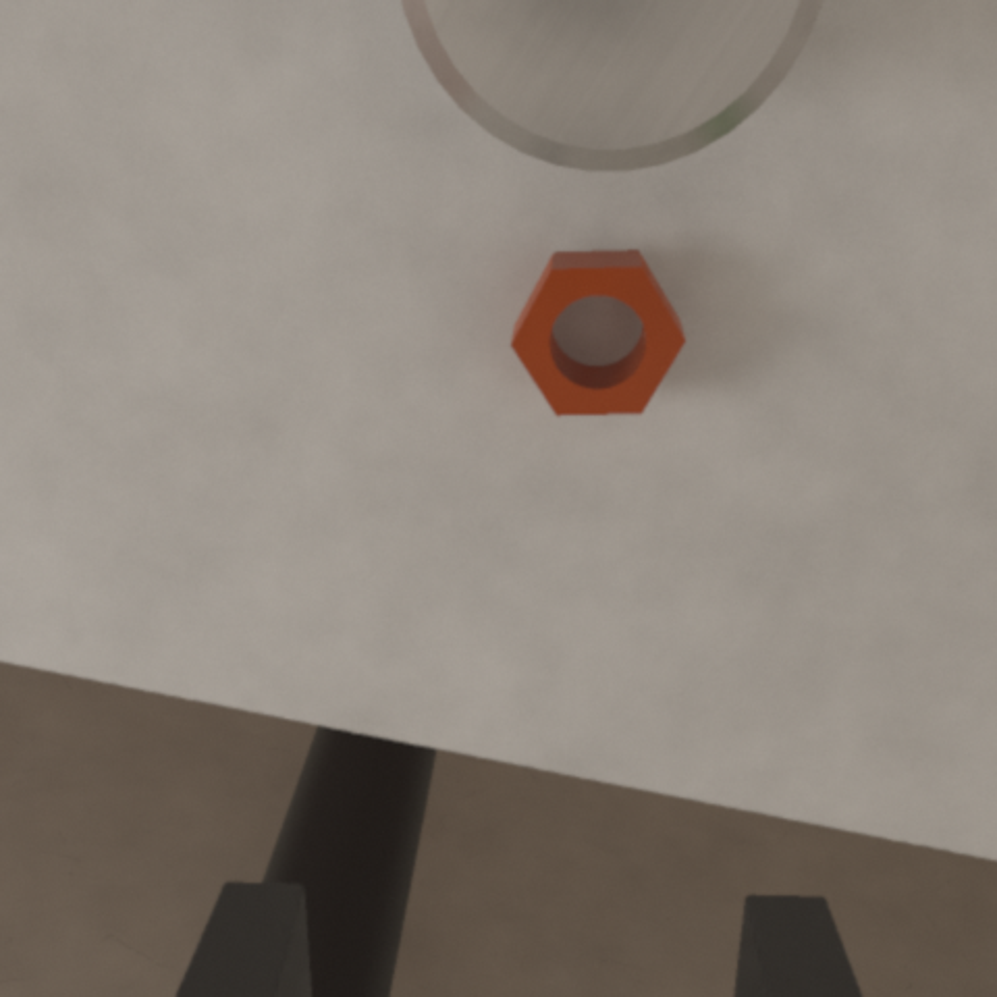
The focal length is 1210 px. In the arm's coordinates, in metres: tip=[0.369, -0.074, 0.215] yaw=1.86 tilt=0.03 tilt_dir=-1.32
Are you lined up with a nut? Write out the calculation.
Nut: pixel (597, 381)
Where the gripper would land: (557, 410)
Error right in the picture: about 0.010 m
Error up in the picture: about 0.006 m
Picture right, in the arm's axes = (cos(yaw), sin(yaw)) = (cos(1.86), sin(1.86)) = (-0.285, 0.958)
Picture up, in the arm's axes = (-sin(yaw), cos(yaw)) = (-0.958, -0.285)
Move = error right * picture right + error up * picture up = 0.010 * (-0.285, 0.958) + 0.006 * (-0.958, -0.285) = (-0.009, 0.008) m
Target = tip + move = (0.369, -0.074) + (-0.009, 0.008) = (0.360, -0.066) m
Distance to move = sqrt((-0.009)^2 + 0.008^2) = 0.012 m
Lined up (within 0.02 m)? 0.012 < 0.02, so yes
